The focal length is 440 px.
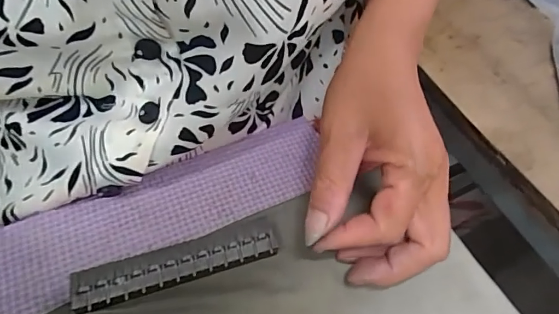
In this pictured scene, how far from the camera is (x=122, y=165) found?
234 mm

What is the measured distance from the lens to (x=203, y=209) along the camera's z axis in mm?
259

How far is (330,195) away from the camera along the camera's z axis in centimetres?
21.5

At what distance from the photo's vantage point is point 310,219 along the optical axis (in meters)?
0.221

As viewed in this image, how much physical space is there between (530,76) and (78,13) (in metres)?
0.294

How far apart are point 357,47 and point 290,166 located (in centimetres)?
8.8

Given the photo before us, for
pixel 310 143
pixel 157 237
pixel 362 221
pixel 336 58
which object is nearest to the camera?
pixel 362 221

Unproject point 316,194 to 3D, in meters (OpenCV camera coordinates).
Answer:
(0.019, 0.019, 0.219)

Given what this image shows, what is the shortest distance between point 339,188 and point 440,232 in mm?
54

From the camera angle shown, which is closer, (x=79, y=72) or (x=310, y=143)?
(x=79, y=72)

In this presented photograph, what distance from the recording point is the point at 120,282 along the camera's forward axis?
0.222 meters

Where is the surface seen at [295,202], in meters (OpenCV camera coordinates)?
(0.010, 0.027, 0.258)

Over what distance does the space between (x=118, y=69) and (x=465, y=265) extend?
0.219 metres

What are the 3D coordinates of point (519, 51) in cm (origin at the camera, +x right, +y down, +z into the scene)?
(18.7, -8.2, 31.9)

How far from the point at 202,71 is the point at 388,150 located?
0.101 m

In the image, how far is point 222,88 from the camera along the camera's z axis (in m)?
0.217

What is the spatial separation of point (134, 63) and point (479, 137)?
212 mm

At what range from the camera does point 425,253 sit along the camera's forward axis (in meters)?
0.211

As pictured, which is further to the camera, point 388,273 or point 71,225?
point 71,225

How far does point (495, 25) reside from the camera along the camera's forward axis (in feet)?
1.106

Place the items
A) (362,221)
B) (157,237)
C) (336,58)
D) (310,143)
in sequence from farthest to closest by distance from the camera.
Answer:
(336,58)
(310,143)
(157,237)
(362,221)

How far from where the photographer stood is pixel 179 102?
22.7cm
